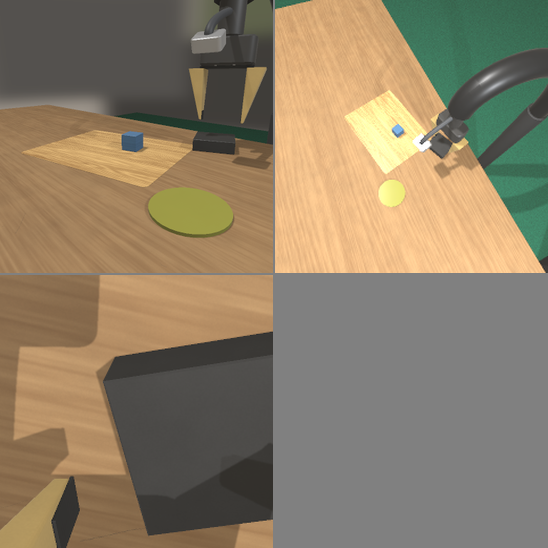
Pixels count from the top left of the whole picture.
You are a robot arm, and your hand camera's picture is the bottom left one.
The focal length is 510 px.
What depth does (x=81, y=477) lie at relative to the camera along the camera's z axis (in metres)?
0.246

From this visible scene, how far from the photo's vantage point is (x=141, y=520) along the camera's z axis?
0.253m

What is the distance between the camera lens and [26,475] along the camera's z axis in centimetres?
24.9

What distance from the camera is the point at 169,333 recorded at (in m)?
0.206

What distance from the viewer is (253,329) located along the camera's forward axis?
0.654ft

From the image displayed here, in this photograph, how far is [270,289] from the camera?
0.191 m

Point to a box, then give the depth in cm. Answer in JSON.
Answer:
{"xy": [228, 428], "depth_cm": 19.3}
